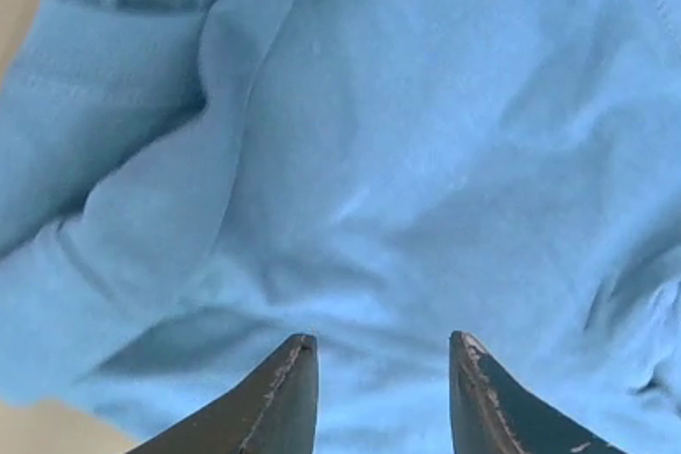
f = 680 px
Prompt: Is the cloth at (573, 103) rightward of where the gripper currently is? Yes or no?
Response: Yes

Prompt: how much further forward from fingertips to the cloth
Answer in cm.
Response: Approximately 8.7 centimetres

